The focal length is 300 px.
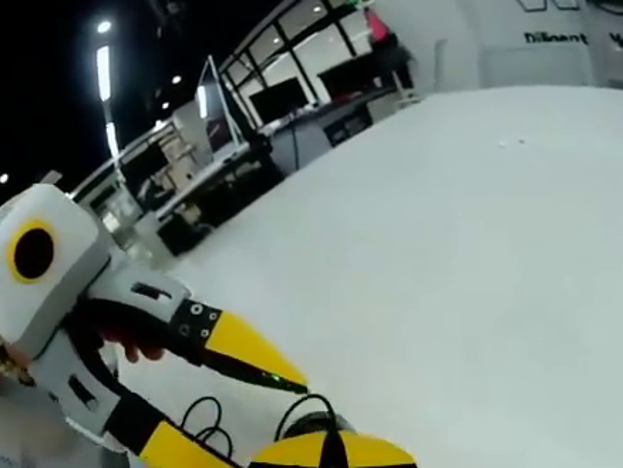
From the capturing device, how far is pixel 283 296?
27.9cm

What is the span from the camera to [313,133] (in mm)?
2103

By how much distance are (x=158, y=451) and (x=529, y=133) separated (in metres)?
0.552

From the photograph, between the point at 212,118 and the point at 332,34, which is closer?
the point at 212,118

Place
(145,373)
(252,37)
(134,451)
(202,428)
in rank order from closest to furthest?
(134,451)
(202,428)
(145,373)
(252,37)

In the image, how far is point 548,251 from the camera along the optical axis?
6.70 inches

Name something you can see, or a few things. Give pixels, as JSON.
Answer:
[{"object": "ring", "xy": [307, 410]}]

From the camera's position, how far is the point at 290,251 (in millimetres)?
355

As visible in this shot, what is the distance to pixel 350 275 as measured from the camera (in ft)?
0.849

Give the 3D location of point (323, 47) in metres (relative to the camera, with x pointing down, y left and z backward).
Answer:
(-2.386, -0.102, -3.285)

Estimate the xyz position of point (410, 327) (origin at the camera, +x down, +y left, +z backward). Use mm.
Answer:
(59, -64, -179)

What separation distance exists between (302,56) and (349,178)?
3895 millimetres

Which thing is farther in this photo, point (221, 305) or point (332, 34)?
point (332, 34)

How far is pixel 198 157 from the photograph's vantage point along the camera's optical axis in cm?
460.3

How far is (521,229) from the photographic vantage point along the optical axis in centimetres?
20.3

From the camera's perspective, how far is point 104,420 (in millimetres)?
89

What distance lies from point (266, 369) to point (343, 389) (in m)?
0.070

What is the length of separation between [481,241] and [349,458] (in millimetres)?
203
